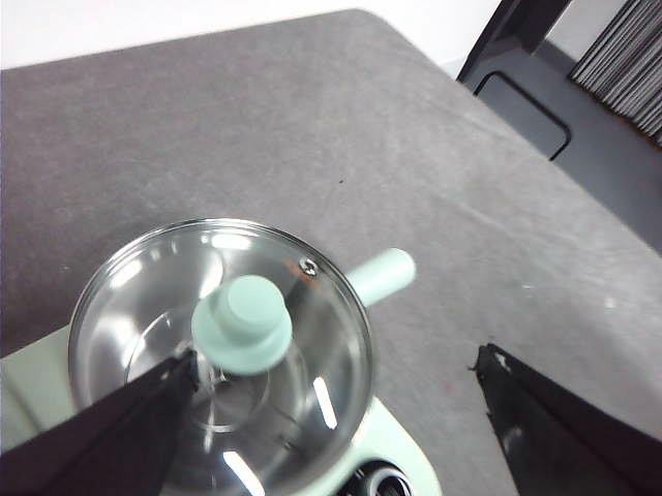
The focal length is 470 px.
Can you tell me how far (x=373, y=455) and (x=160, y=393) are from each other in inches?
10.14

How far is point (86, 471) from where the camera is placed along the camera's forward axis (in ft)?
0.255

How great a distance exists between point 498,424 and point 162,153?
1.517 ft

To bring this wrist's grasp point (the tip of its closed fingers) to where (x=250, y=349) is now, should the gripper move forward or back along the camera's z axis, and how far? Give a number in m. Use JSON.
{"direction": "forward", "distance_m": 0.101}

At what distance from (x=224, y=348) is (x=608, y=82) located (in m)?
3.256

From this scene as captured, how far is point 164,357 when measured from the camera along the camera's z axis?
0.273 metres

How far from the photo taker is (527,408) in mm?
94

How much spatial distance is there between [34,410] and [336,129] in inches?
18.11

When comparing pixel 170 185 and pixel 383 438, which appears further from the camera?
pixel 170 185

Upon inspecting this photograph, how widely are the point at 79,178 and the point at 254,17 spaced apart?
0.384 m

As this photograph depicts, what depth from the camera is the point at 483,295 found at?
1.765 feet

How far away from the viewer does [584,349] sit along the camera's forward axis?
54.3 cm

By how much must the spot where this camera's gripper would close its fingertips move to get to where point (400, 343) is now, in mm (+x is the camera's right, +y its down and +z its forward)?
(60, 64, 338)

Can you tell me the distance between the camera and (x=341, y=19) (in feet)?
2.609

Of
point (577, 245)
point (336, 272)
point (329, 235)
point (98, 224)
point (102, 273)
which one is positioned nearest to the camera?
point (102, 273)

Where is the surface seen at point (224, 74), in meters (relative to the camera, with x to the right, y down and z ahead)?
(-0.145, -0.221, 0.600)

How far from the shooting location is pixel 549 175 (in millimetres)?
733

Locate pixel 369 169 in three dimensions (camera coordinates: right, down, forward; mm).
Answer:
(39, -100, 595)

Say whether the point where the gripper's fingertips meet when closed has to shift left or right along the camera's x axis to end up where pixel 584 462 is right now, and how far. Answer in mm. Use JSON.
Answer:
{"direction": "right", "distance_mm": 39}

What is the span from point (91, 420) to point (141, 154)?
44.3cm

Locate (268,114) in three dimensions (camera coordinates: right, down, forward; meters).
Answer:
(-0.088, -0.168, 0.587)

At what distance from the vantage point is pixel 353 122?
0.638 m

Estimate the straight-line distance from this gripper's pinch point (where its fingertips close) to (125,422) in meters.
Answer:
0.054

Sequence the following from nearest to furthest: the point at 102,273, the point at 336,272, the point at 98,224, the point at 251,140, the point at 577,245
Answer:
1. the point at 102,273
2. the point at 336,272
3. the point at 98,224
4. the point at 251,140
5. the point at 577,245

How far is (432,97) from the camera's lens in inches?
29.50

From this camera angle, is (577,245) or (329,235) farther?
(577,245)

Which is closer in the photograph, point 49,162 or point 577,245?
point 49,162
